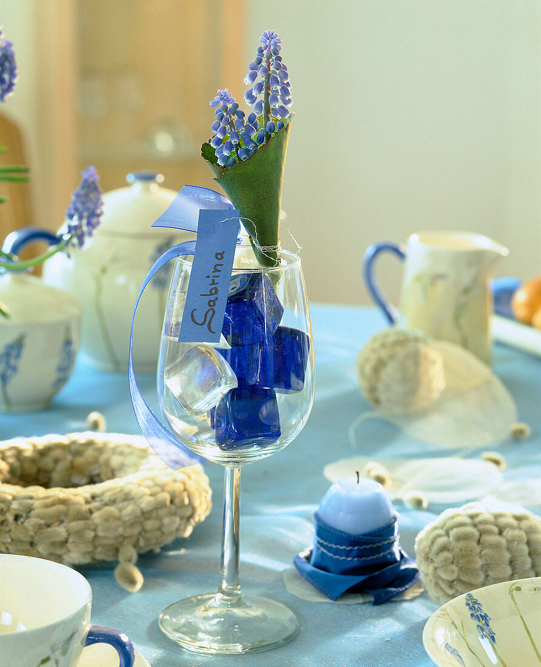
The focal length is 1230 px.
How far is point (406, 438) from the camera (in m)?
0.86
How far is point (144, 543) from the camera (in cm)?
63.5
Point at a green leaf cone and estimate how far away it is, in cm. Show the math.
Position in the image: (257, 191)
Edge pixels: (253, 153), (265, 265)
Size in pixels = √((265 − 253)² + (265 − 153)²) = 113 px
Real size ≈ 5.0 cm
Depth = focal length × real size ÷ size in pixels = 1230 × 5.0 ÷ 113 = 54.4 cm
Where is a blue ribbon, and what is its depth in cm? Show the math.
Position in the image: (142, 409)
Edge pixels: (158, 455), (188, 185)
Size in pixels = √((188 − 158)² + (455 − 185)²) = 272 px
Real size ≈ 12.6 cm
Depth = focal length × real size ÷ size in pixels = 1230 × 12.6 ÷ 272 = 57.0 cm
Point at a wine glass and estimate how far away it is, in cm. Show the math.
Position in the image: (238, 426)
Edge pixels: (224, 649), (247, 246)
Size in pixels = √((247 − 224)² + (649 − 246)²) = 404 px
Real size ≈ 18.4 cm
Depth = focal length × real size ÷ size in pixels = 1230 × 18.4 ÷ 404 = 56.0 cm
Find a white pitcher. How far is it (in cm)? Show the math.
Position in the image: (443, 286)
Edge pixels: (383, 241), (489, 331)
Size in pixels = √((489 − 383)² + (331 − 241)²) = 139 px
Real size ≈ 11.2 cm
Depth = focal length × real size ÷ size in pixels = 1230 × 11.2 ÷ 139 = 99.1 cm
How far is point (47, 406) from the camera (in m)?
0.90
